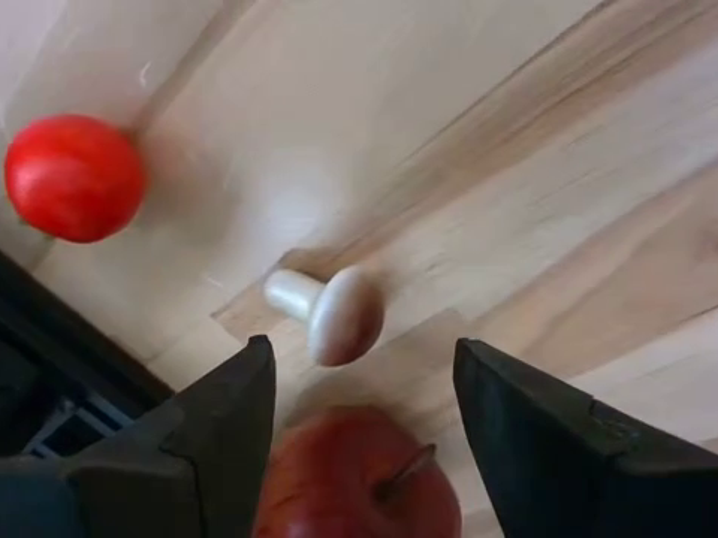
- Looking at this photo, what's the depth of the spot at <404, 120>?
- 0.120 meters.
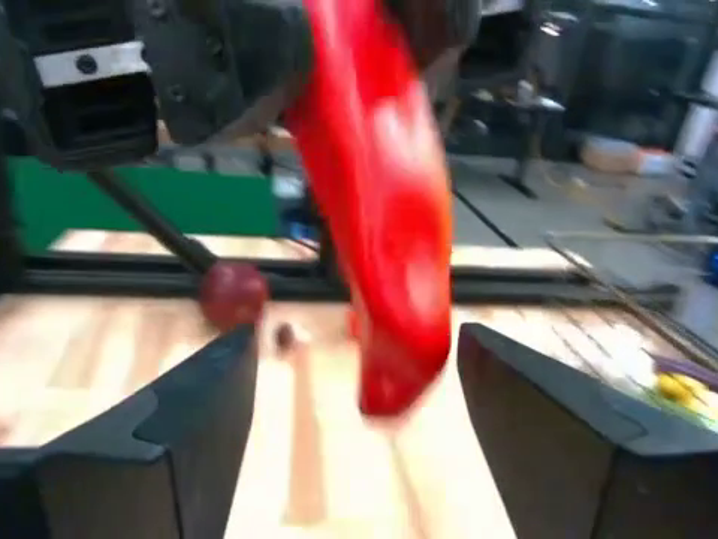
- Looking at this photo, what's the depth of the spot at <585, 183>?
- 4.390 meters.
